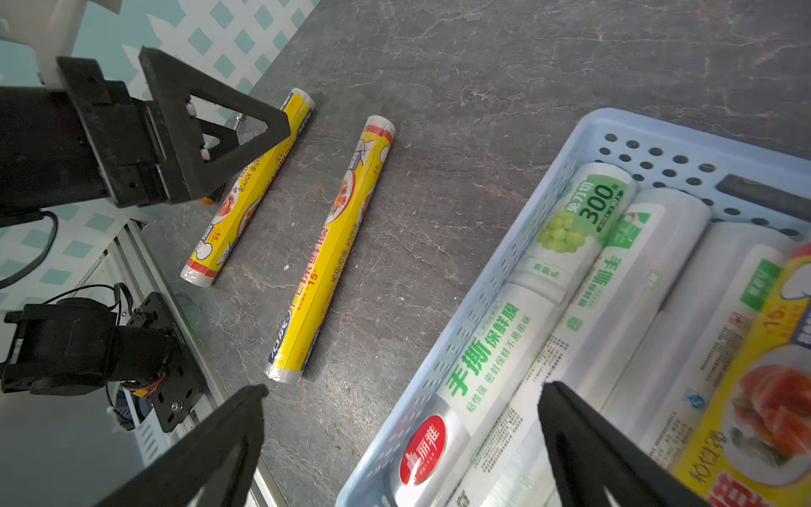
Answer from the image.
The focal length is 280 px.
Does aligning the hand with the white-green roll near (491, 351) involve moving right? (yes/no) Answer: yes
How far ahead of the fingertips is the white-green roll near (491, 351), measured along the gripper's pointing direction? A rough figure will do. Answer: 4 in.
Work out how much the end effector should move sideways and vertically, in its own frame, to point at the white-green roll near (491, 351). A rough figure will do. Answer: 3 in to the right and 3 in down.
